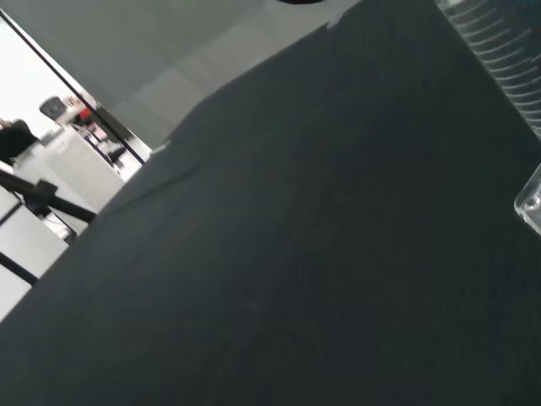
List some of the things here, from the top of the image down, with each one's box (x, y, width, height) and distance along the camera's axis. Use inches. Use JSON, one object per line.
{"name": "black office chair", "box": [39, 96, 29, 25], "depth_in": 258.3}
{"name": "black office chair", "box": [0, 125, 39, 41], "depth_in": 122.1}
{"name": "white cabinet", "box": [14, 126, 110, 107], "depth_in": 105.7}
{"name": "black tripod", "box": [0, 170, 96, 116], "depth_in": 30.7}

